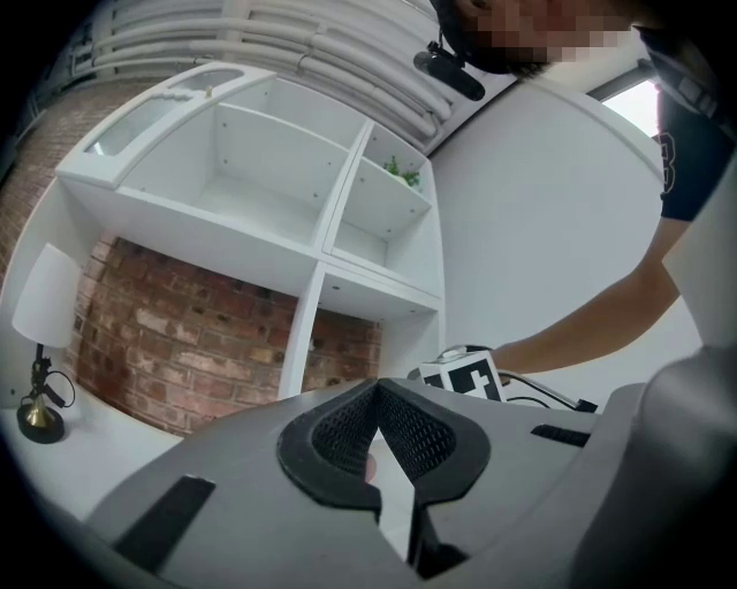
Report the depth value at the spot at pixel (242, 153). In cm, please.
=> ~34.5 cm.
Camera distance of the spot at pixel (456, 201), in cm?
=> ~88.1 cm.
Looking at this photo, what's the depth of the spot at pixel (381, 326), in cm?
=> ~64.4 cm.
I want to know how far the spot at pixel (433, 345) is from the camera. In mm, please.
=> ~355 mm.
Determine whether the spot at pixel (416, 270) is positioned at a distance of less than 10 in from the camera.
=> Nope.
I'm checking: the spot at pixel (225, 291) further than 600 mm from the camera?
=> Nope.
